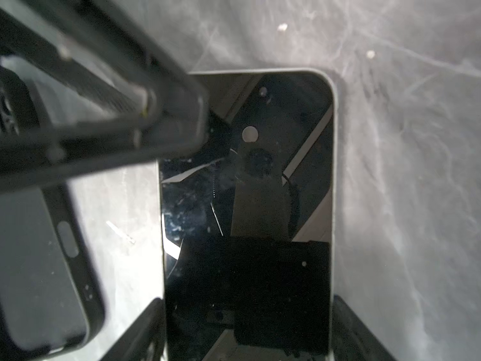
How far left/right must the TCP travel to sit in line with the black phone case at [23, 265]? Left by 127mm
Distance from the jaw tips to the black phone case at [23, 265] along the approach axis? 32mm
